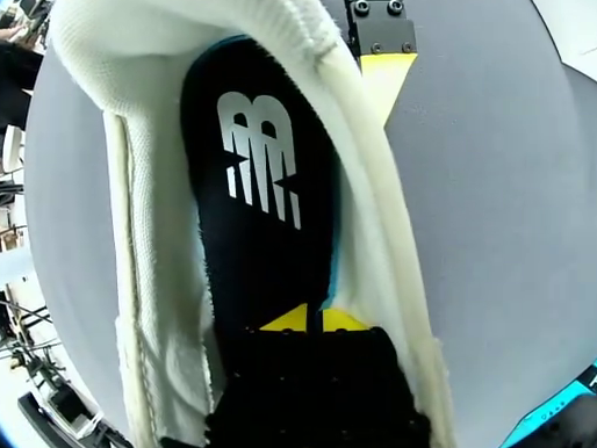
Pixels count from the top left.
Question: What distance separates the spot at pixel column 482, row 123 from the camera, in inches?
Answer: 4.1 inches.

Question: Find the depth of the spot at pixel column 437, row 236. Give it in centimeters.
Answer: 12.0 centimeters.

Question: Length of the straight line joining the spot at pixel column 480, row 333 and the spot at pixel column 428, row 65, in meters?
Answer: 0.181 meters.

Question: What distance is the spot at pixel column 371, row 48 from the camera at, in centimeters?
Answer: 6.1 centimeters.

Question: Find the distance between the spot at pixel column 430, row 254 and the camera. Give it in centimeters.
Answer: 12.2 centimeters.

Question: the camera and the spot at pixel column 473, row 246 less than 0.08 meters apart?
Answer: No.

